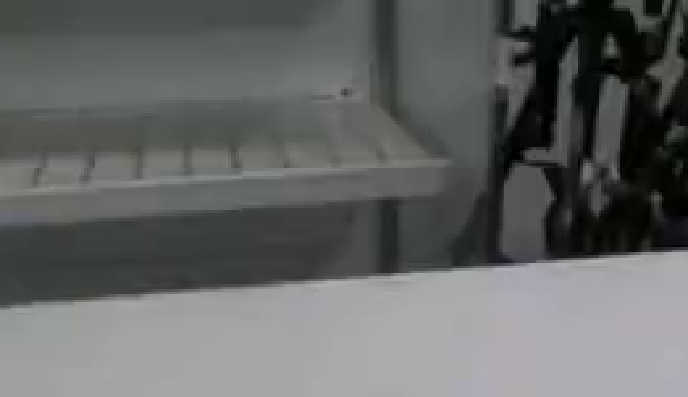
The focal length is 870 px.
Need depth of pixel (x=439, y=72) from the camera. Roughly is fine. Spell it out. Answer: four feet
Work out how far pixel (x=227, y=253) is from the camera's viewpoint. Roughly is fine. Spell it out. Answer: four feet
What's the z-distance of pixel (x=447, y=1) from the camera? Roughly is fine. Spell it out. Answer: three feet
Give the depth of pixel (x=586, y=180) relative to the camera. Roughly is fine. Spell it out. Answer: four feet
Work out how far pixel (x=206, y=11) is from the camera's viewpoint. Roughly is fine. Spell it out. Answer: four feet
